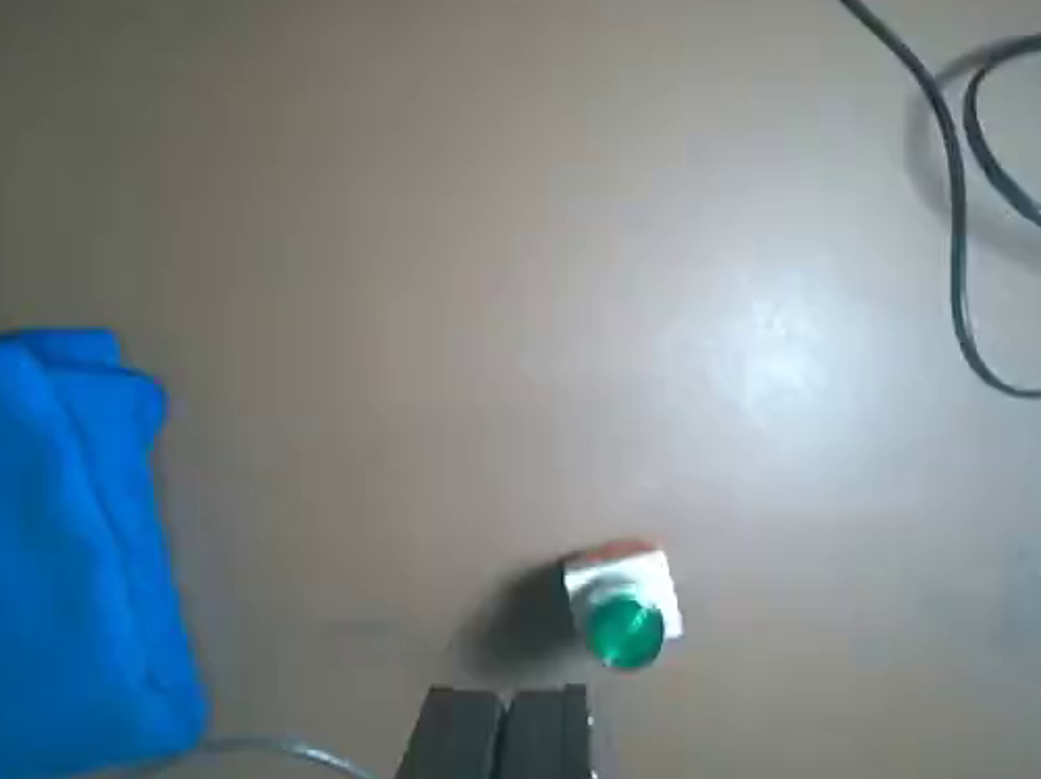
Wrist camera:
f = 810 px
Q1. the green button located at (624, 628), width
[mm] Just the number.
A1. 24

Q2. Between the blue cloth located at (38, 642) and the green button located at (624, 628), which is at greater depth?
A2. blue cloth

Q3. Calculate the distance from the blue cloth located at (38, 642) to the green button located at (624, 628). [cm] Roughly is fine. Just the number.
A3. 23

